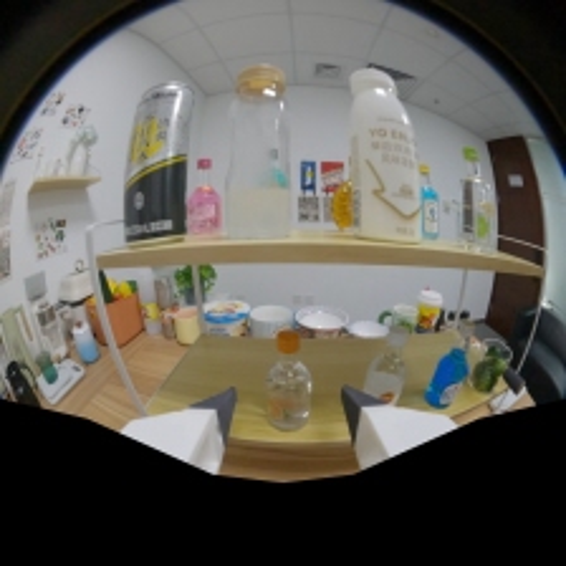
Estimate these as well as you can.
Prompt: Report the depth difference of the point at (445, 301) with respect to the point at (205, 385). [cm] Just the number.
Response: 174.9

Prompt: Let me know the depth of the white yogurt bottle at (382, 155). [cm] Just the number.
Response: 11.1

Prompt: Judge whether the point at (125, 319) lies more than 100 cm away from the camera. (yes/no)
Response: No

